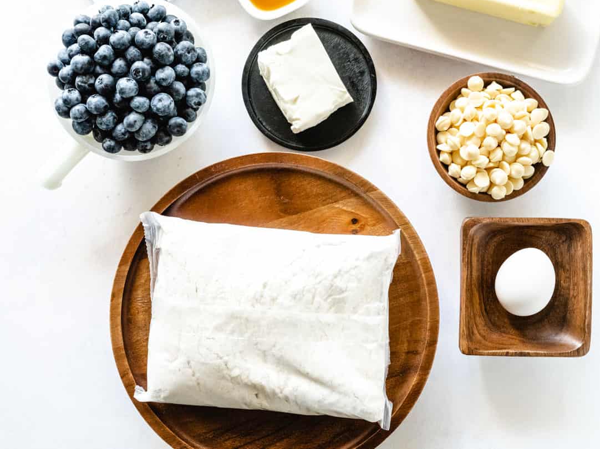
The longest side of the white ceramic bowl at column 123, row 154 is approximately 17 centimetres.
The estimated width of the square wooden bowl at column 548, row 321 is 10 centimetres.
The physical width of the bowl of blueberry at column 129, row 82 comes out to 12 centimetres.
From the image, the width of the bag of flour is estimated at 18 centimetres.
